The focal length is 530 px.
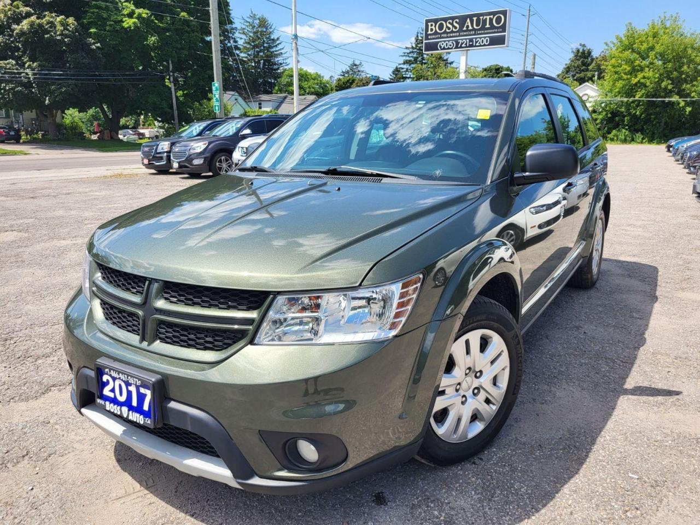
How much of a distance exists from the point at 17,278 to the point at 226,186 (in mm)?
3405

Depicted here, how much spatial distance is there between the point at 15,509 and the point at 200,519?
770 millimetres

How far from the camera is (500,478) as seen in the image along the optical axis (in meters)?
2.30

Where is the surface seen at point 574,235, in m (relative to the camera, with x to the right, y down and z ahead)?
(1.63, -0.20, 3.86)

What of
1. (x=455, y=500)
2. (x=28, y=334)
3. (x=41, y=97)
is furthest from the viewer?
(x=41, y=97)

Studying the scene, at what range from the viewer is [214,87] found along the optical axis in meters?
21.1

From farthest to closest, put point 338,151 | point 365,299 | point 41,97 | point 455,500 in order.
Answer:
point 41,97 → point 338,151 → point 455,500 → point 365,299

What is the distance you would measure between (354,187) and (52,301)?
10.6 ft

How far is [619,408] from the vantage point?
290 cm

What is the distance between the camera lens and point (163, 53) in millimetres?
40938

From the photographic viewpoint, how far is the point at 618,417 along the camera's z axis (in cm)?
281

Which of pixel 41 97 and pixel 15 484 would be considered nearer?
pixel 15 484

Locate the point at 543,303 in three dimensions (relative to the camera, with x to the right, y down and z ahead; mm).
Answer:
(1209, 255, 3320)

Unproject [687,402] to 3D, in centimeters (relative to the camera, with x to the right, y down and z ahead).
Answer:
(189, 78, 297)

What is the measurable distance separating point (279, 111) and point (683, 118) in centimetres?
4967

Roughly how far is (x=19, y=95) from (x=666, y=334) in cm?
4410

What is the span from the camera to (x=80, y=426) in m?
2.75

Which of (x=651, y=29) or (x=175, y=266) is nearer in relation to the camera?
(x=175, y=266)

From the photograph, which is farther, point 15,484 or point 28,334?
point 28,334

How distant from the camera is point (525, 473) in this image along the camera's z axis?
7.64 feet

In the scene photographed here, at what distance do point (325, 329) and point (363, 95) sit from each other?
222 cm

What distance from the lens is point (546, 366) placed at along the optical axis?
3.39 metres

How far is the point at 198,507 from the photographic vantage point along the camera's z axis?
215cm
